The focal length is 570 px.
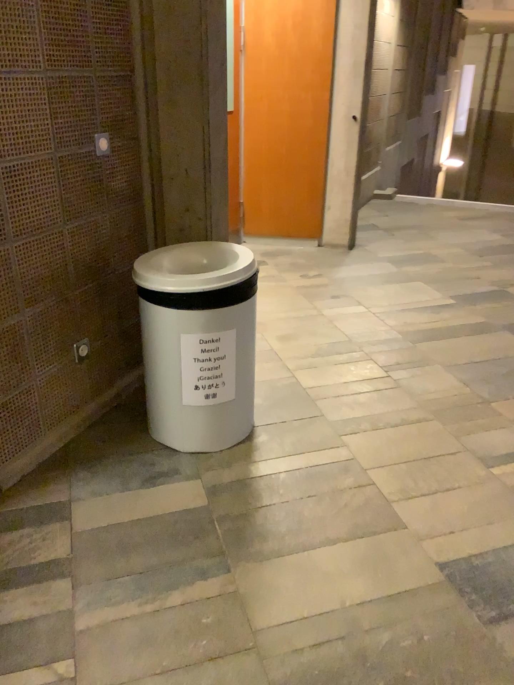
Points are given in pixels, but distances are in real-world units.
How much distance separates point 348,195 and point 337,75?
34.7 inches

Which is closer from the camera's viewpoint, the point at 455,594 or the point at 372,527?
the point at 455,594

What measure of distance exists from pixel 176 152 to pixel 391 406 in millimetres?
1413

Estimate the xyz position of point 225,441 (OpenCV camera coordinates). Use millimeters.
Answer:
(-121, 414, 2215)

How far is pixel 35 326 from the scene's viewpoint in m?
2.01

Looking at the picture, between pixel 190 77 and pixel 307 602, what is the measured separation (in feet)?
6.10

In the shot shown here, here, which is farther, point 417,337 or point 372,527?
point 417,337

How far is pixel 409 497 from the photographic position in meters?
1.99

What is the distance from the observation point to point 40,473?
2.08 metres

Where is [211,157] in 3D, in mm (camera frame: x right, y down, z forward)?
(-182, -727, 2340)

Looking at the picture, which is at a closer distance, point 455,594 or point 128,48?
point 455,594

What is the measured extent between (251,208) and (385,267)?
1244mm

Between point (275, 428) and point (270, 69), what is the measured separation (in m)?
3.09

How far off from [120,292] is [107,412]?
1.71 feet

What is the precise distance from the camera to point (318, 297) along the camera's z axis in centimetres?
374

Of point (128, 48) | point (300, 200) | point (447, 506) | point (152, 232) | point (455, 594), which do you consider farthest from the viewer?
point (300, 200)

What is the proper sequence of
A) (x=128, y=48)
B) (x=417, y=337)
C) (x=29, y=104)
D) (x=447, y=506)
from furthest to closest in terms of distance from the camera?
(x=417, y=337)
(x=128, y=48)
(x=447, y=506)
(x=29, y=104)

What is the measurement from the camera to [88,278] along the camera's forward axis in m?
2.23

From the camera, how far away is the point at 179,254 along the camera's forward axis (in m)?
2.23

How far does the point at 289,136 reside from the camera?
14.8ft

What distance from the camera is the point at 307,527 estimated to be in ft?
6.11

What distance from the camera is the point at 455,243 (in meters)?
4.96

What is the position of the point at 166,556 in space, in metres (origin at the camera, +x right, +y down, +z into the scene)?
(-0.27, 0.68, 1.74)
